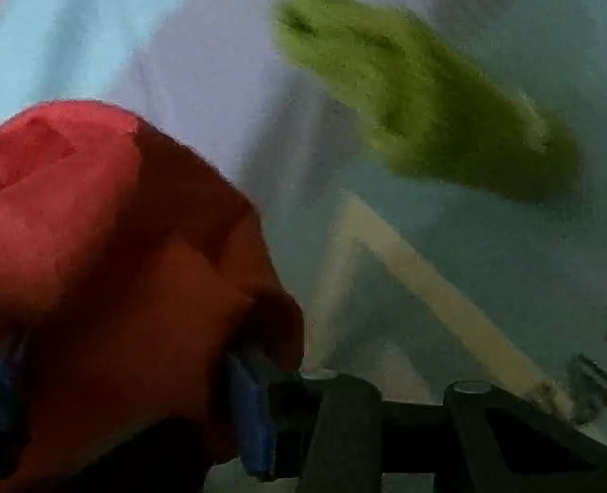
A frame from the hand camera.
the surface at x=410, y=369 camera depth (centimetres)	20
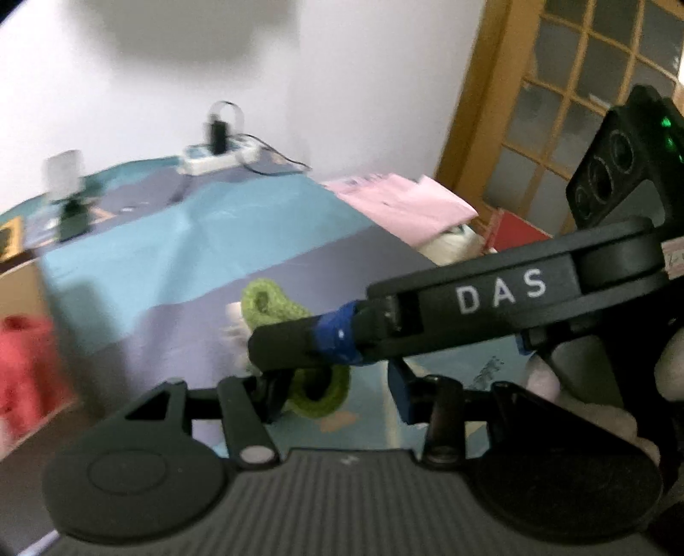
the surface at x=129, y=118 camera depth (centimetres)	44
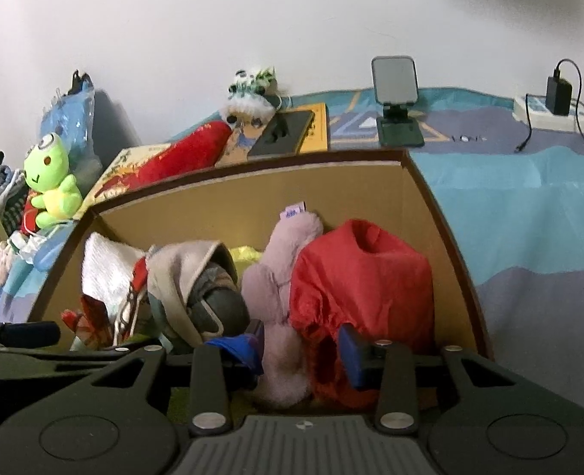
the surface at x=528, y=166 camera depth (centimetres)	34
